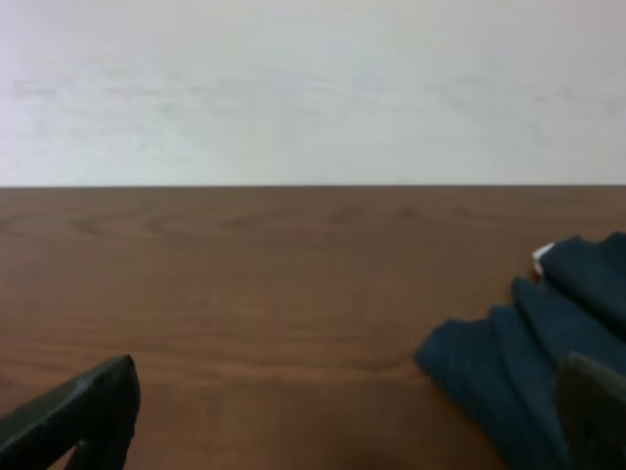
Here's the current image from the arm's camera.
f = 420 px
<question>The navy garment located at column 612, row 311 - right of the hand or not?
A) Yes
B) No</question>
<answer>A</answer>
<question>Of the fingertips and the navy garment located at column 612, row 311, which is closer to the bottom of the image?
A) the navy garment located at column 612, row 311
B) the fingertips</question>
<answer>B</answer>
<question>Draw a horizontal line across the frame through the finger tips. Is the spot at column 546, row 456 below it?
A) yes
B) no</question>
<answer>A</answer>
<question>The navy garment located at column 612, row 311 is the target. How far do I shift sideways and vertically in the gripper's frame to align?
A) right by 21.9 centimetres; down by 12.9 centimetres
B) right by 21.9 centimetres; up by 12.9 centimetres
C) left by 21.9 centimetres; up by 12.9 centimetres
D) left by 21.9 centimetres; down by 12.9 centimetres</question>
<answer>A</answer>
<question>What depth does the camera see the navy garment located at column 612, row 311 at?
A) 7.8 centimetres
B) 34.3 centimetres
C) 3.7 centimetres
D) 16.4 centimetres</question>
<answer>B</answer>
